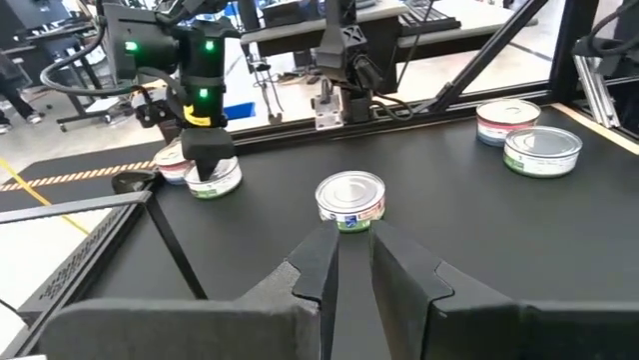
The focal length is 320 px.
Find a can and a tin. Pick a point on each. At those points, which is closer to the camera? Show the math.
Can: pixel (349, 193), depth ~ 40.0 cm
Tin: pixel (506, 115), depth ~ 48.1 cm
Comparison: 40.0 < 48.1
Answer: can
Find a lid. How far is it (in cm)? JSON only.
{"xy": [544, 141], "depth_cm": 42.4}
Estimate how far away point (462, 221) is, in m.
0.371
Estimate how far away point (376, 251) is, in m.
0.093
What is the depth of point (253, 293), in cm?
6.0
